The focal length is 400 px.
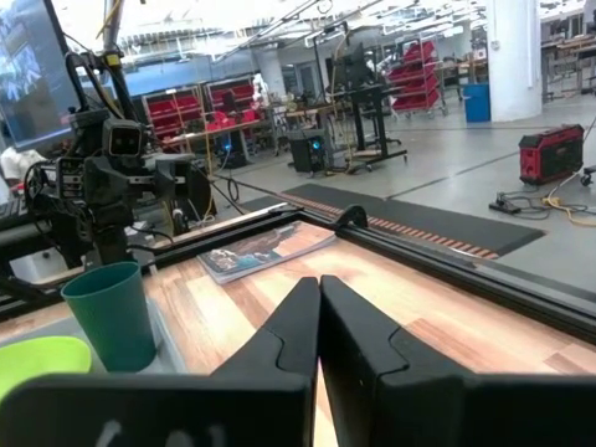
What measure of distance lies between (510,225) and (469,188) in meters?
0.986

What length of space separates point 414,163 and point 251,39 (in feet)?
9.069

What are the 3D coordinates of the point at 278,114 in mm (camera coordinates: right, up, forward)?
(-280, 1526, 5667)

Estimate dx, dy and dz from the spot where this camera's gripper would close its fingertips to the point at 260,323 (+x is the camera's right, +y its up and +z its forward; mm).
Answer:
(-52, -104, 386)

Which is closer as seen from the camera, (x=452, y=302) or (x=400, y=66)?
(x=452, y=302)

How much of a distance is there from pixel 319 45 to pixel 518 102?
2691 mm

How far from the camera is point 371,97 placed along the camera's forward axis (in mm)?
5215

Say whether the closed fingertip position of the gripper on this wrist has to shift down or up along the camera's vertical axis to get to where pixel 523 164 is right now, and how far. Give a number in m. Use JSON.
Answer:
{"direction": "up", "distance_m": 0.552}

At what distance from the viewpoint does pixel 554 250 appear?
2535mm

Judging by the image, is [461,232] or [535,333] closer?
[535,333]

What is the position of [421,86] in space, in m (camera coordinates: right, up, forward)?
(1.607, 1.796, 5.362)

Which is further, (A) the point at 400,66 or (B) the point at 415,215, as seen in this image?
(A) the point at 400,66

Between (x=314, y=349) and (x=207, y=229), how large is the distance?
2.838 feet

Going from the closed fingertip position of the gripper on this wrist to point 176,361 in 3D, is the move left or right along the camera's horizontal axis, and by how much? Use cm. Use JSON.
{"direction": "left", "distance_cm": 13.5}

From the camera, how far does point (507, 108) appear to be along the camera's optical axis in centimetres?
523.7

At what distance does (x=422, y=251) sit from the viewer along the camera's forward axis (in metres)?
0.574

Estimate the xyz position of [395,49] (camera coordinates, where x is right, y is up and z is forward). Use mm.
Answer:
(1327, 2394, 5599)

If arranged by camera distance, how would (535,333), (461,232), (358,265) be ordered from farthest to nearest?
(461,232) > (358,265) > (535,333)

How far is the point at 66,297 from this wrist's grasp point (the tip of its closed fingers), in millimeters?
385

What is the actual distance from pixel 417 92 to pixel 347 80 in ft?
3.203

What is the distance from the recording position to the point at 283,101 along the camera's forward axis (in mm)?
5685

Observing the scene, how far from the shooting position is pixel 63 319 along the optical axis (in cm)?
59.5

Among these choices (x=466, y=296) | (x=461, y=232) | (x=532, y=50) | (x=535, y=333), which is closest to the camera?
(x=535, y=333)

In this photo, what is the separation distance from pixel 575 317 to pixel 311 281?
393 millimetres

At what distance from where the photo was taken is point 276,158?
6.041 metres

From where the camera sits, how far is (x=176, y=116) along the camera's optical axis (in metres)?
5.121

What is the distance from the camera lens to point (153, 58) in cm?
516.6
